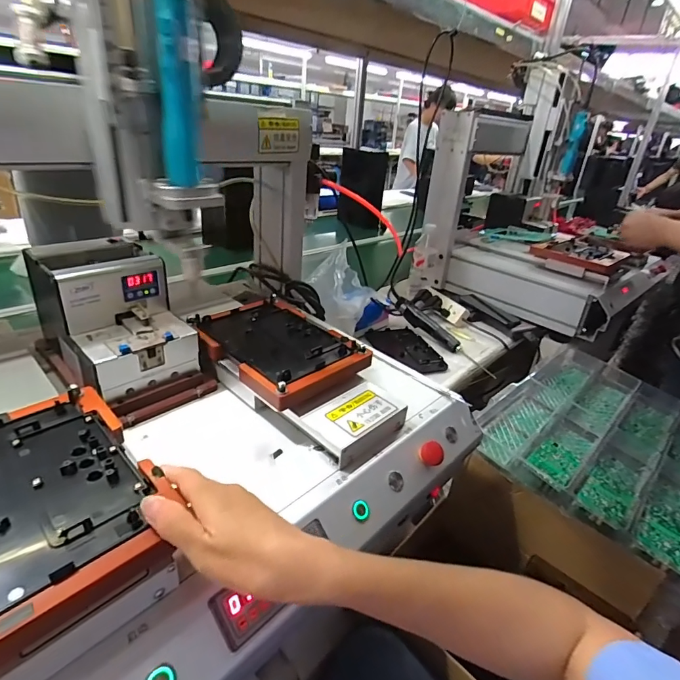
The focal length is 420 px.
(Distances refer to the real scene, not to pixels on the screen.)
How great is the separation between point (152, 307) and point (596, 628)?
22.38 inches

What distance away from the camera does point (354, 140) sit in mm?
1947

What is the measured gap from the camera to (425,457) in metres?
0.505

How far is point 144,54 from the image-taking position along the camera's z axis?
0.407 metres

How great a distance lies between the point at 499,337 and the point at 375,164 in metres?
1.143

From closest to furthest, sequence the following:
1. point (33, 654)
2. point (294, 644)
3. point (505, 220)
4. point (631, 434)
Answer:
1. point (33, 654)
2. point (294, 644)
3. point (631, 434)
4. point (505, 220)

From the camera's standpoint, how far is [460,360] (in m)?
0.960

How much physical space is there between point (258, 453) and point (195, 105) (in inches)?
14.79

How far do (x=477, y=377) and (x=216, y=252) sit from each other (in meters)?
1.044

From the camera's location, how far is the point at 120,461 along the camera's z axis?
0.373 meters

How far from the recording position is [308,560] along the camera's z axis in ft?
0.961

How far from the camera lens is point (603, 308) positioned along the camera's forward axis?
0.955 m

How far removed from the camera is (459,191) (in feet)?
3.557

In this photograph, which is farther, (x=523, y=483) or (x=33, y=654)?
(x=523, y=483)

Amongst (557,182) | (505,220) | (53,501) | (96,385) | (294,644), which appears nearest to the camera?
(53,501)

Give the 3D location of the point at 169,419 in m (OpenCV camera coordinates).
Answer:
(-0.204, 0.095, 0.518)

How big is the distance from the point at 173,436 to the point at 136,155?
0.312 m

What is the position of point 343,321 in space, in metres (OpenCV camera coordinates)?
(0.009, -0.040, 0.926)

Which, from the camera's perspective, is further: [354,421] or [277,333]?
[277,333]

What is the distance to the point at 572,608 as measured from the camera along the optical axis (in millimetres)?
331

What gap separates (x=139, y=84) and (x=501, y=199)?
1.160 meters

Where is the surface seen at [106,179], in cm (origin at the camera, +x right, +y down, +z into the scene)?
(-26.3, -18.2, 48.2)

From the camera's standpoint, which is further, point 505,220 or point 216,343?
point 505,220
